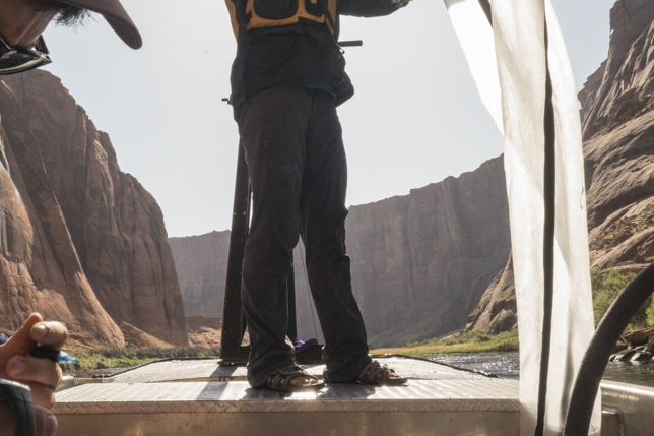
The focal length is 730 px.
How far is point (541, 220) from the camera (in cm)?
159.8
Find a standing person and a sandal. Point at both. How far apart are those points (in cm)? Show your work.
Standing person: pixel (295, 102), depth ≈ 229.9 cm
Sandal: pixel (377, 375), depth ≈ 204.4 cm
Difference across the image ≈ 83.4 cm
Depth difference = 229.9 − 204.4 = 25.5 cm
Total distance = √(difference across the image² + depth difference²) = √(83.4² + 25.5²) = 87.2 cm
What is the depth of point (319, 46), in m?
2.36
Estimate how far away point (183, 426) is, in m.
1.77
